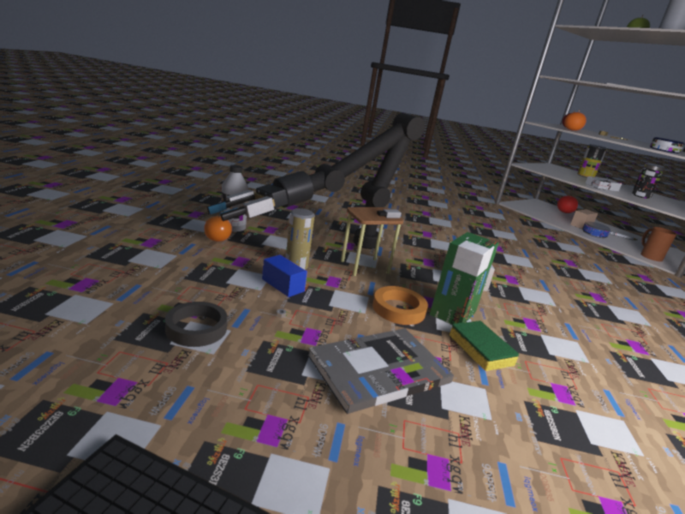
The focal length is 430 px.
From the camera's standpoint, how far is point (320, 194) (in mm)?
1524

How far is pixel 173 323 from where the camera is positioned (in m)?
0.678

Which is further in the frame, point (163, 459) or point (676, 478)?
point (676, 478)

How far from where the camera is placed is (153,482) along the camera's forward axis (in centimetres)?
44.5

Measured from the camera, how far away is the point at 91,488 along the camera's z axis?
1.400ft

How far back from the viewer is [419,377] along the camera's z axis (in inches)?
26.06

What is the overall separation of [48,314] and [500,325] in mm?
823

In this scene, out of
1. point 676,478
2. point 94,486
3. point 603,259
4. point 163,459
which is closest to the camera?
point 94,486

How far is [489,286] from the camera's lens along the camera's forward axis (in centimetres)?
103.6

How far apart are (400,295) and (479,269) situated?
184mm

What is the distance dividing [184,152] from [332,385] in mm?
1457

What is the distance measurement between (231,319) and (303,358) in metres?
0.157

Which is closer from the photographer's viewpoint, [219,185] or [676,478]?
[676,478]

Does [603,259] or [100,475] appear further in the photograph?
[603,259]

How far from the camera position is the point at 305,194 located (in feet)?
3.248

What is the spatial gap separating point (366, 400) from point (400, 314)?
24.5 cm

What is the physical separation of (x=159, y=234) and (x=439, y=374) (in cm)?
72.9

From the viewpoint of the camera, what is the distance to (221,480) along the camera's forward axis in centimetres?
47.5

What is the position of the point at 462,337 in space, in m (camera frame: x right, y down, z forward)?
(0.220, 0.146, 0.776)

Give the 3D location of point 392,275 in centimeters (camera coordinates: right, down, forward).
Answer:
(11.9, 4.4, 101.1)

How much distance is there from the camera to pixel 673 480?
573 millimetres

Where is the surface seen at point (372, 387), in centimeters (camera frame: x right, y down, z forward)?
(4.5, 19.2, 62.5)

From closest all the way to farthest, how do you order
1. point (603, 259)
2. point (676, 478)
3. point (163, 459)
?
point (163, 459) < point (676, 478) < point (603, 259)
